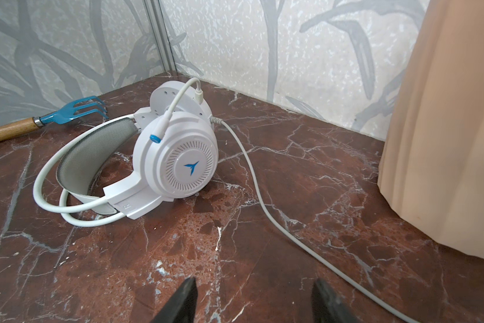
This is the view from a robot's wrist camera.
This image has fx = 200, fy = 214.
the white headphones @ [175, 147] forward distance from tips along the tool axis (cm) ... 13
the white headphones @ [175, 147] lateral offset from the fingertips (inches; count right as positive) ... -3
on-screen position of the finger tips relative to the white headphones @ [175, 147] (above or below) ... below
